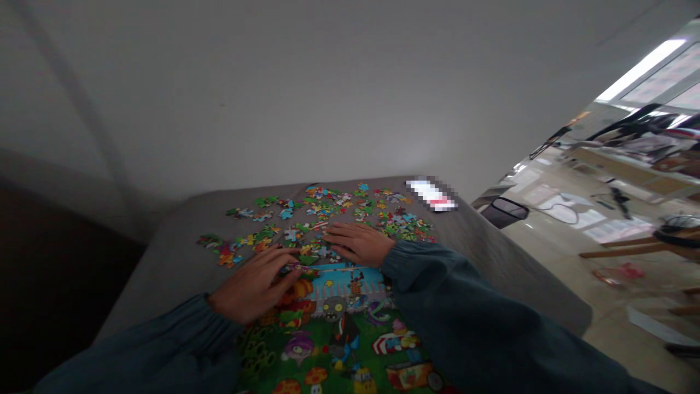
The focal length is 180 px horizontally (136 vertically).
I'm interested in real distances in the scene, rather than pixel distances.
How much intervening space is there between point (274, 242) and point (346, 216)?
162 millimetres

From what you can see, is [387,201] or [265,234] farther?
[387,201]

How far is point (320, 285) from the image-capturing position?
27.9 cm

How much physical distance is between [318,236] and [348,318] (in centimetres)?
17.6

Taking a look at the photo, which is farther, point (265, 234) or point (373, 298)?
point (265, 234)

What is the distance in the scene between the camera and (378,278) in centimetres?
30.1

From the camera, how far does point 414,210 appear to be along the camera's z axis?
0.448m

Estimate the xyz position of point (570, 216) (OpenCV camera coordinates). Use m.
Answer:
(2.283, 0.256, 1.861)

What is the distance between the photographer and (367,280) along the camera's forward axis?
0.297 metres

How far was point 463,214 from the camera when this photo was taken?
45.9 cm

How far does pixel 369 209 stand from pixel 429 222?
0.152 meters

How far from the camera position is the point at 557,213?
6.300ft

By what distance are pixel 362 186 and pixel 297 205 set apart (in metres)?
0.191

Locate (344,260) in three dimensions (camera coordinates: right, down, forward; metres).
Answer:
(-0.020, 0.151, 0.319)

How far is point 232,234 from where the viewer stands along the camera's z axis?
329 mm

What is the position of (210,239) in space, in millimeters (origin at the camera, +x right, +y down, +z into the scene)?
(-259, 99, 314)

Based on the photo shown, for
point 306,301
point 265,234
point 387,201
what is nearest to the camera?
point 306,301

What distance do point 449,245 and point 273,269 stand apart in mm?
344

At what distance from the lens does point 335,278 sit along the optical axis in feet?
0.957

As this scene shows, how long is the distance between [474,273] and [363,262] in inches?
7.50

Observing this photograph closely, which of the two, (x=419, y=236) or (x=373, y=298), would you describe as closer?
(x=373, y=298)

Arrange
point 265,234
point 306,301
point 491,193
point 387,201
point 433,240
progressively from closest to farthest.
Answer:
1. point 306,301
2. point 265,234
3. point 433,240
4. point 387,201
5. point 491,193

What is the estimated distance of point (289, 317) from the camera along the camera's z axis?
0.790ft
